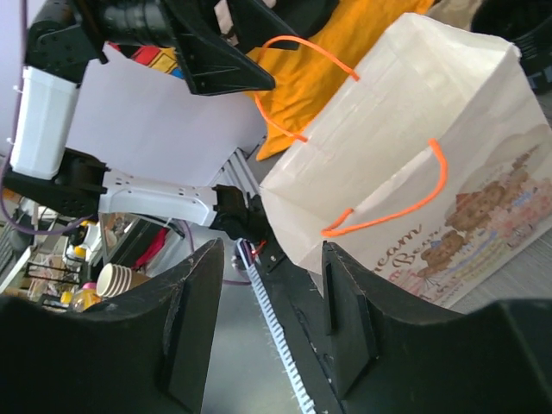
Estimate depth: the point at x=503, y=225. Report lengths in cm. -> 34.4 cm.
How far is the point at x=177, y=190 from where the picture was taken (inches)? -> 23.9 in.
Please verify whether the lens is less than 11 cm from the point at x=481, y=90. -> No.
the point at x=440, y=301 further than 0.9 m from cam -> No.
